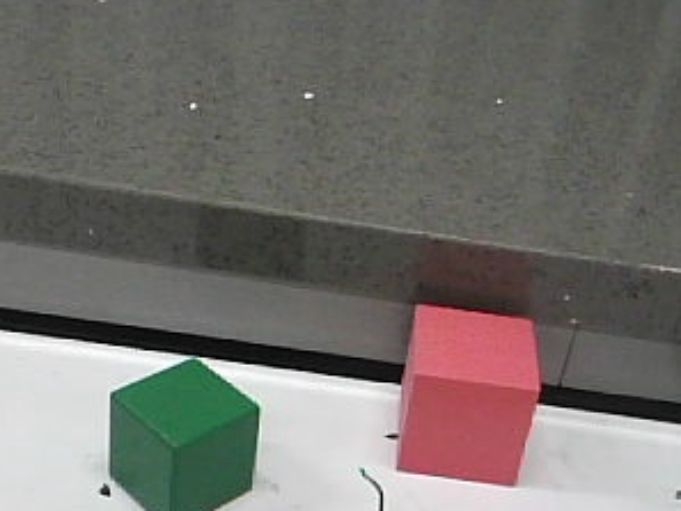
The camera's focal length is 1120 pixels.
[request] Where along the depth axis is the spot at (441, 482), counting from the camera? A rough figure will do.
[reply] 53 cm
[request] please estimate depth for the spot at (562, 269)
A rough figure will do.
[reply] 55 cm
[request] How far is the spot at (8, 356) from where the picture was taken? A rough figure will do.
[reply] 58 cm
[request] At what distance from the camera does the spot at (340, 289) appear? A rough figure will do.
[reply] 57 cm
[request] How far off is the spot at (562, 269) from the spot at (8, 356)? A rough figure will do.
[reply] 29 cm
[request] So is the spot at (588, 216) further from the camera than 100 cm, would you say?
[reply] Nope
